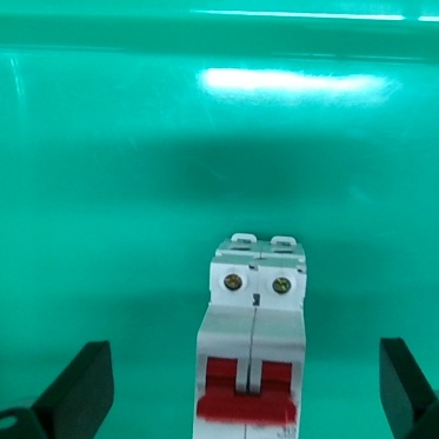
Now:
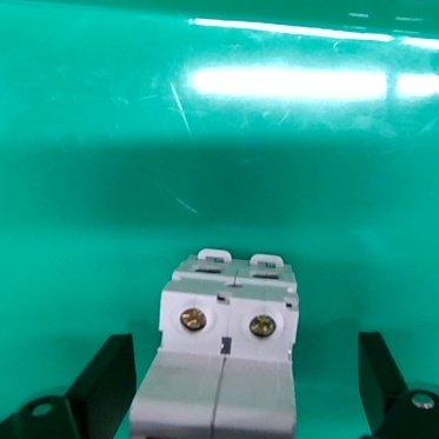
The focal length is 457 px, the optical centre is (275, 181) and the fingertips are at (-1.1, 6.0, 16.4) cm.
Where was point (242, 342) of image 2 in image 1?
[267, 297]
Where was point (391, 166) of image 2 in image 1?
[377, 164]
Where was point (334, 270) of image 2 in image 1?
[335, 246]
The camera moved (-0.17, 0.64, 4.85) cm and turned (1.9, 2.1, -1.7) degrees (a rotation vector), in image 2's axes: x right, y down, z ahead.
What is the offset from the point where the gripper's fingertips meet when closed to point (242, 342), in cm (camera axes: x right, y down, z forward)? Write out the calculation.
In image 1: (267, 297)
Lens distortion: small
Without the rotation = (267, 297) rotated by (-1.9, -2.1, 1.7) degrees = (246, 313)
Parallax in y = 313 - 342 = -29 px
Pixels from centre = 313 - 181 = 132 px
Depth = (focal length · move down - pixels from centre · move ahead) / parallax = (457 · 0.64 - 132 · 4.85) / (-29) = (292.48 - 640.2) / (-29) = -347.72 / (-29) = 12.0 cm
Right of the camera = (x - centre x) · depth / focal length = (242 - 275) · 12.0 / 457 = -0.9 cm
Down from the camera = (y - centre y) · depth / focal length = (342 - 181) · 12.0 / 457 = 4.2 cm
Offset = (right, down, depth) - fingertips = (-0.9, 4.2, 12.0) - (-1.1, 6.0, 16.4) = (0.2, -1.8, -4.4) cm
Would the fingertips close on that exact spot? no
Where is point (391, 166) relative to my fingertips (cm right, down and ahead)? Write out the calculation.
In image 1: (377, 164)
Lens distortion: small
Without the rotation = (377, 164) rotated by (-1.9, -2.1, 1.7) degrees = (360, 182)
Parallax in x = 360 - 391 = -31 px
Pixels from centre = 360 - 275 = 85 px
Depth = (focal length · move right - pixels from centre · move ahead) / parallax = (457 · (-0.17) - 85 · 4.85) / (-31) = (-77.69 - 412.25) / (-31) = -489.94 / (-31) = 15.8 cm
Right of the camera = (x - centre x) · depth / focal length = (391 - 275) · 15.8 / 457 = 4.0 cm
Down from the camera = (y - centre y) · depth / focal length = (166 - 181) · 15.8 / 457 = -0.5 cm
Offset = (right, down, depth) - fingertips = (4.0, -0.5, 15.8) - (-1.1, 6.0, 16.4) = (5.1, -6.5, -0.6) cm
Would the fingertips close on that exact spot? no
